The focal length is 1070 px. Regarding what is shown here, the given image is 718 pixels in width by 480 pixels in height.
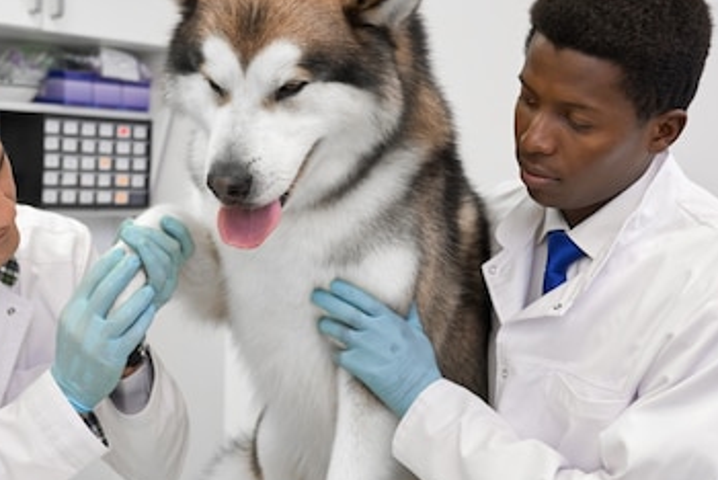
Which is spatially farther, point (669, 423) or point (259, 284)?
point (259, 284)

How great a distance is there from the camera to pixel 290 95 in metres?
1.31

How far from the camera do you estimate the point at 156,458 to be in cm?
154

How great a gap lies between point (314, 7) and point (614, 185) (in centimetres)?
43

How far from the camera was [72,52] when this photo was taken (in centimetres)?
342

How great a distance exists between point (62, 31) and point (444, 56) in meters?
1.15

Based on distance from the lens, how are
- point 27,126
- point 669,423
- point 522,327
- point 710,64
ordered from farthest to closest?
point 27,126 → point 710,64 → point 522,327 → point 669,423

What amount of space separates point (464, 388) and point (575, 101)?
41 cm

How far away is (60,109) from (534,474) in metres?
2.32

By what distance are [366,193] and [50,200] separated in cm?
200

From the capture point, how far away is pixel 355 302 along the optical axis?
1.39 metres

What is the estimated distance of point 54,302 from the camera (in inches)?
63.6

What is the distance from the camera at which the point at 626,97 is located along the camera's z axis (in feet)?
4.11

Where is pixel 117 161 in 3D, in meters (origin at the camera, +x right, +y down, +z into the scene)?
(-0.77, -0.25, 3.40)

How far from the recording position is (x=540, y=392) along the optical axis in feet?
4.46

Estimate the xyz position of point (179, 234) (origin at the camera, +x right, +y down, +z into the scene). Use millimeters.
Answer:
(-246, -7, 1457)

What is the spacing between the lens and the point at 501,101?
271 cm

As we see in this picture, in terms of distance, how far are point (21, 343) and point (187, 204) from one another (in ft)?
1.05

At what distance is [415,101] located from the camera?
1471mm

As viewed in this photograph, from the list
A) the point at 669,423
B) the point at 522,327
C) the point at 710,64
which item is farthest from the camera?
the point at 710,64

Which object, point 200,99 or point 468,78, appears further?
point 468,78

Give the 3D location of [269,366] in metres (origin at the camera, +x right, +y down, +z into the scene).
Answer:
(-0.12, 0.18, 1.49)

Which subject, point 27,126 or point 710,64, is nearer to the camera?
point 710,64
